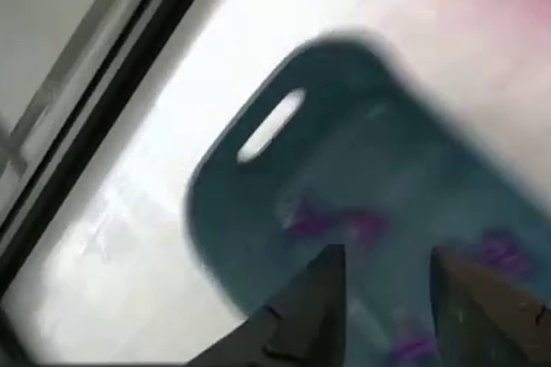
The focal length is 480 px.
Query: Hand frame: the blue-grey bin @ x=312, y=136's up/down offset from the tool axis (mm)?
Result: 3 mm up
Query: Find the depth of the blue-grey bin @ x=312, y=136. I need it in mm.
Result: 213 mm
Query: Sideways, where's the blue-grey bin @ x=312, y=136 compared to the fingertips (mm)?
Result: 26 mm to the left
